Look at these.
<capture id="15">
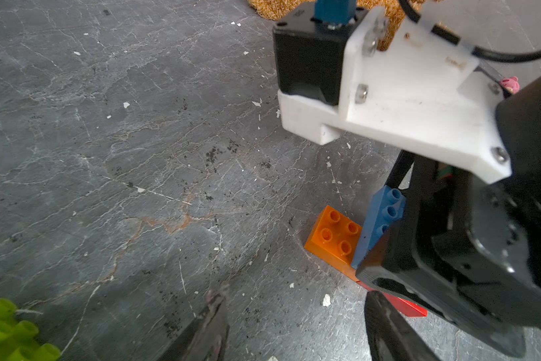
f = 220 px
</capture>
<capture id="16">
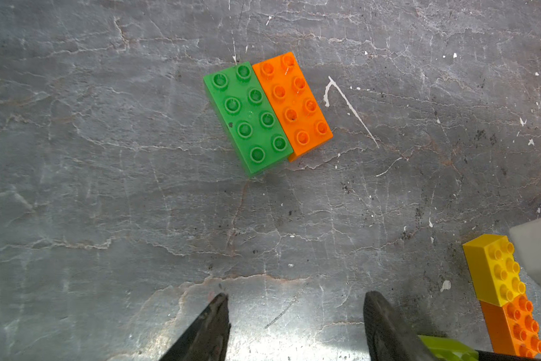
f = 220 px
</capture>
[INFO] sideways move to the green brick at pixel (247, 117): Left 3 cm.
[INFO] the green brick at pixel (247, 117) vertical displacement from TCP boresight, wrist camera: Up 6 cm.
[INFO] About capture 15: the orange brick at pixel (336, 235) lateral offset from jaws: Right 3 cm.
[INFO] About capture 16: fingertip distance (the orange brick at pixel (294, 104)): 12 cm.
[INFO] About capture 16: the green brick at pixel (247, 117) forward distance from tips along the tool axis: 8 cm.
